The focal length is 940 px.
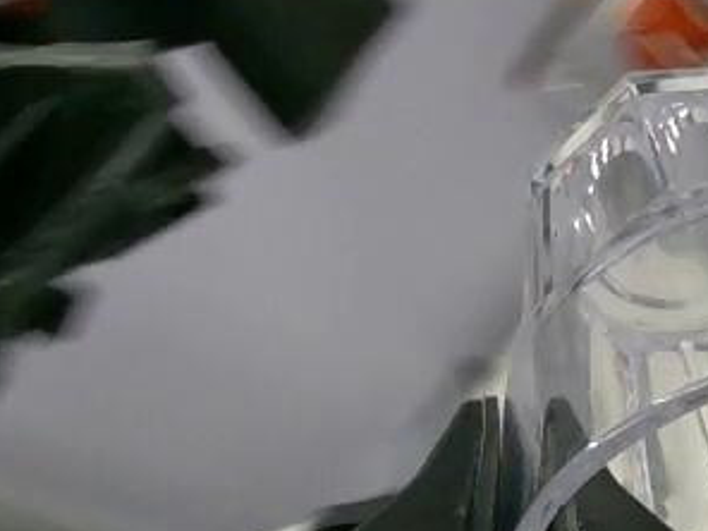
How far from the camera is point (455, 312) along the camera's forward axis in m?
0.811

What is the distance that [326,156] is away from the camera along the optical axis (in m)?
0.735

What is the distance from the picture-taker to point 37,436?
808 mm

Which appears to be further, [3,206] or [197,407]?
[197,407]

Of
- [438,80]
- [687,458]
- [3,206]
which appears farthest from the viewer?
[438,80]

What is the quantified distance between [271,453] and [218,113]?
1.010 ft

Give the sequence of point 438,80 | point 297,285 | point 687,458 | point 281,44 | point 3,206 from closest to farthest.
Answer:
point 687,458, point 3,206, point 281,44, point 438,80, point 297,285

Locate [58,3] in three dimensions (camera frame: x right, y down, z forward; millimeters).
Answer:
(-90, -81, 316)

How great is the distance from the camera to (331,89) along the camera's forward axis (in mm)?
319

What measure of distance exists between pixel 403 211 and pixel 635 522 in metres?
0.678

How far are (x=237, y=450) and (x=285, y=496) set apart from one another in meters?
0.067

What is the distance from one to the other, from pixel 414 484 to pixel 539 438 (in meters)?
0.017

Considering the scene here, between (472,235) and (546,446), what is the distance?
2.221 ft

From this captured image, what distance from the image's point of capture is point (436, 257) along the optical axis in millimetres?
786

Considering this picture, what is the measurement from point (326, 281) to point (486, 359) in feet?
0.490

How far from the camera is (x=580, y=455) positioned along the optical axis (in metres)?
0.104

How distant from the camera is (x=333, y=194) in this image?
2.461ft

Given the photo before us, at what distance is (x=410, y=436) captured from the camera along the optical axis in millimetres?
826

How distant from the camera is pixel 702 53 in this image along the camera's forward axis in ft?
1.712

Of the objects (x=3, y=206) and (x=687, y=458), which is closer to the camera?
(x=687, y=458)

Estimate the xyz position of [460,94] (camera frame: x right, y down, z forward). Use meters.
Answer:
(0.083, -0.132, 0.728)

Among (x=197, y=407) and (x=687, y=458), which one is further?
(x=197, y=407)

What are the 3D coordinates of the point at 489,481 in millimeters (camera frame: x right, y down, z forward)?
(16, 26, 111)
